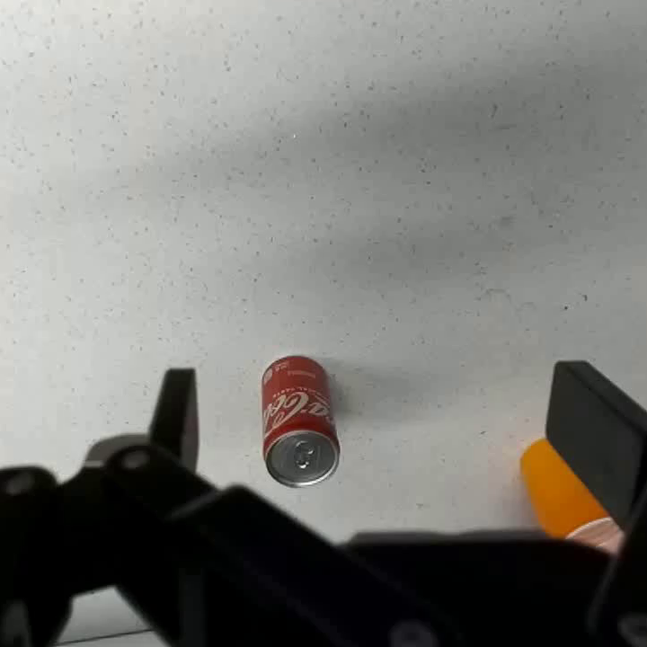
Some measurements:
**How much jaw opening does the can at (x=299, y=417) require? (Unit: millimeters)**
52 millimeters

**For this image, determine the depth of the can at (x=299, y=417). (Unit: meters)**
0.478 meters

